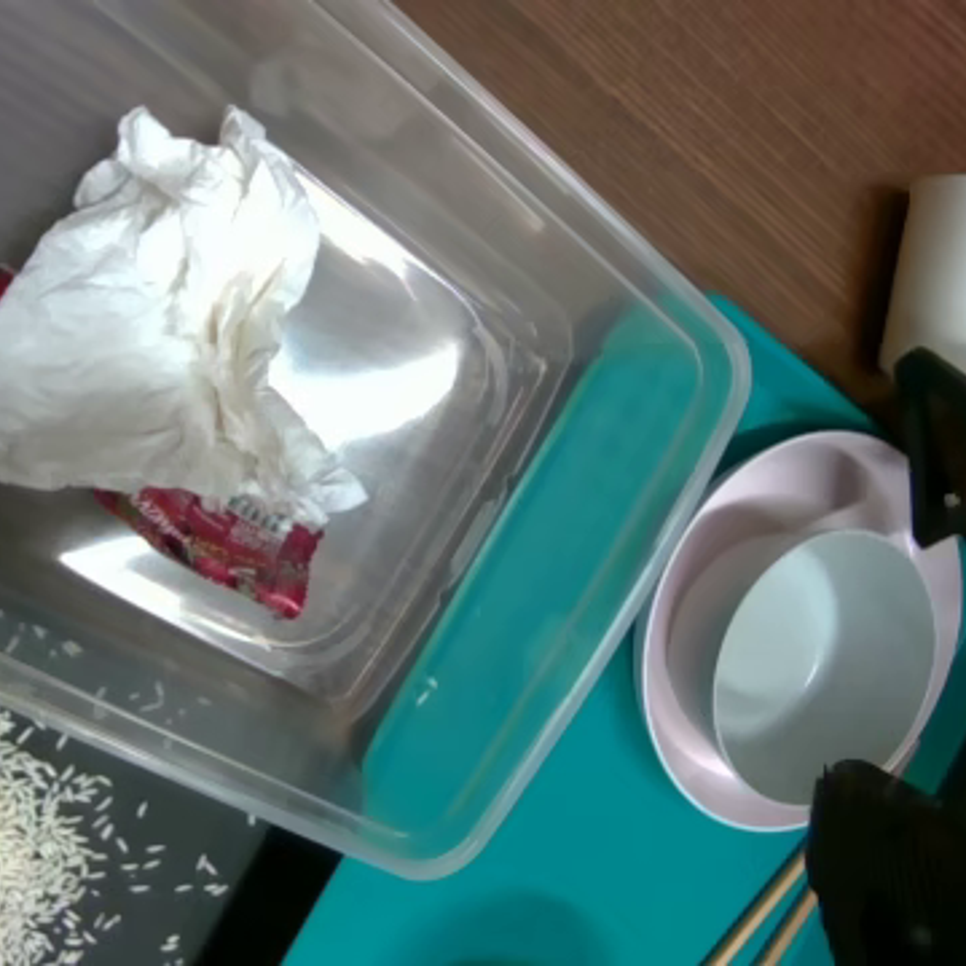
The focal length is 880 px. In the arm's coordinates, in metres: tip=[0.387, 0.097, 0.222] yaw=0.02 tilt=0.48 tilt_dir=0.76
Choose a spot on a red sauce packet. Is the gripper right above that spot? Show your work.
Red sauce packet: pixel (248, 548)
Where the gripper would land: (176, 512)
Gap right in the image ~ 0.023 m
Gap up in the image ~ -0.013 m
Image right, in the arm's axes = (cos(yaw), sin(yaw)) = (cos(0.02), sin(0.02)) = (1.000, 0.020)
Image up, in the arm's axes = (-sin(yaw), cos(yaw)) = (-0.020, 1.000)
Move = gap right * image right + gap up * image up = 0.023 * (1.000, 0.020) + (-0.013) * (-0.020, 1.000) = (0.023, -0.013) m
Goal = tip + move = (0.387, 0.097) + (0.023, -0.013) = (0.410, 0.084) m
Distance to move = sqrt(0.023**2 + (-0.013)**2) = 0.026 m
Lined up (within 0.02 m)? 0.026 >= 0.02, so no
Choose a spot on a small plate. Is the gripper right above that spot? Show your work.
Small plate: pixel (819, 484)
Where the gripper would land: (176, 512)
Gap right in the image ~ 0.289 m
Gap up in the image ~ -0.006 m (measured parallel to the ground, though from here the point appears above the landing spot)
Image right, in the arm's axes = (cos(yaw), sin(yaw)) = (cos(0.02), sin(0.02)) = (1.000, 0.020)
Image up, in the arm's axes = (-sin(yaw), cos(yaw)) = (-0.020, 1.000)
Move = gap right * image right + gap up * image up = 0.289 * (1.000, 0.020) + (-0.006) * (-0.020, 1.000) = (0.289, 0.000) m
Goal = tip + move = (0.387, 0.097) + (0.289, 0.000) = (0.676, 0.097) m
Distance to move = sqrt(0.289**2 + 0.000**2) = 0.289 m
Lined up (within 0.02 m)? 0.289 >= 0.02, so no
